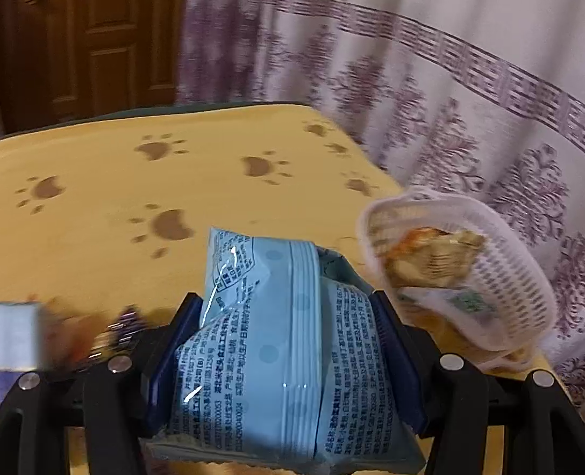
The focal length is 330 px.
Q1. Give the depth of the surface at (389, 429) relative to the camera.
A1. 7.7cm from the camera.

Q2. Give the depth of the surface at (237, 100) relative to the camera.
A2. 91.4cm from the camera.

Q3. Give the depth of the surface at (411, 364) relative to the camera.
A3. 7.9cm from the camera.

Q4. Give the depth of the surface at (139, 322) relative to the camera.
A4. 20.3cm from the camera.

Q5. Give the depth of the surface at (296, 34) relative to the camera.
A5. 58.5cm from the camera.

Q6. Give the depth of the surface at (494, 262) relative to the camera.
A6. 28.3cm from the camera.

